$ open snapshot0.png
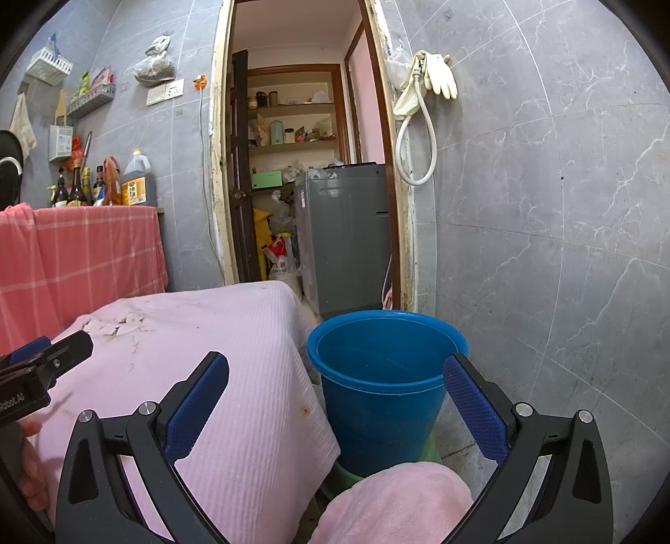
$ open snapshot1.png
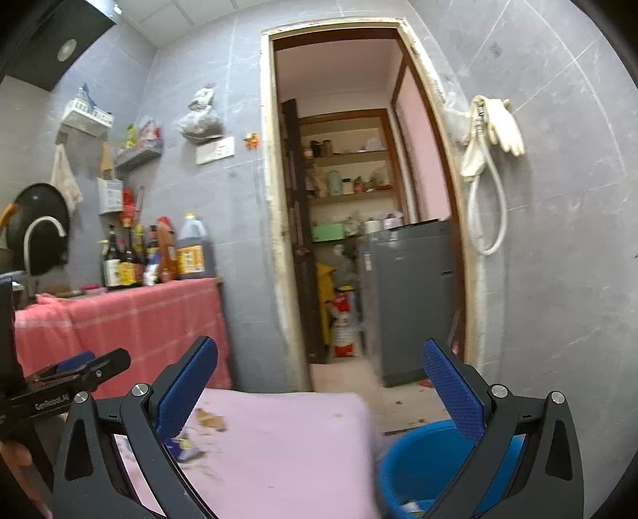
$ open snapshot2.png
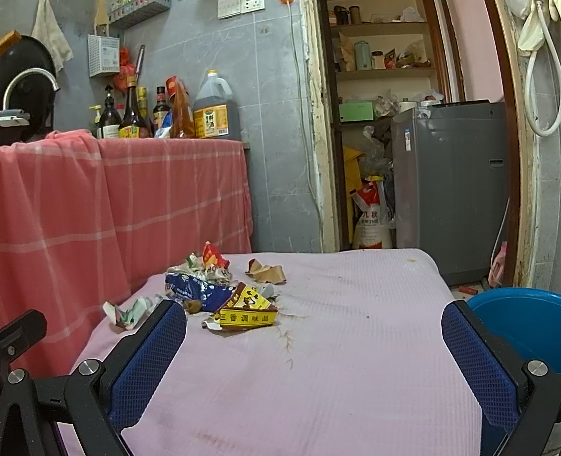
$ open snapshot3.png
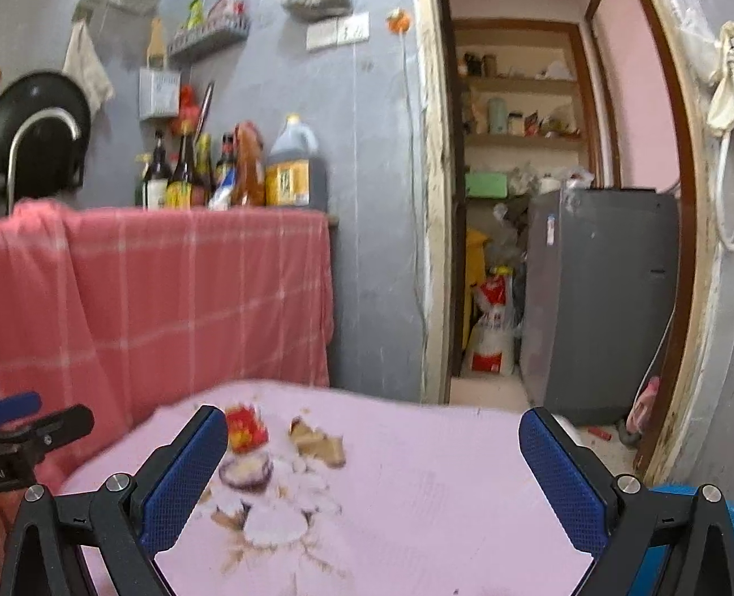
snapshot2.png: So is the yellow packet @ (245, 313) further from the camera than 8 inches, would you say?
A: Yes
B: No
A: Yes
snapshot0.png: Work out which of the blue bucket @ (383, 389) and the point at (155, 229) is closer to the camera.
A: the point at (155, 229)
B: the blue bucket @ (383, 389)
B: the blue bucket @ (383, 389)
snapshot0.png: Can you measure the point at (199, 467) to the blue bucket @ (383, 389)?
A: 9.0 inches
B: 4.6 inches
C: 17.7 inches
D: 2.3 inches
A: 9.0 inches
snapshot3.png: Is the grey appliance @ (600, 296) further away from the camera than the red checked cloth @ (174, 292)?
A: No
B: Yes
B: Yes
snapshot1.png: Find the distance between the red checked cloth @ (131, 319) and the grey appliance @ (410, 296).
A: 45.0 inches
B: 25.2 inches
A: 45.0 inches
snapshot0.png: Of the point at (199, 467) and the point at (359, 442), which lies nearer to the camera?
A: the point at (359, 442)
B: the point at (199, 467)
B: the point at (199, 467)
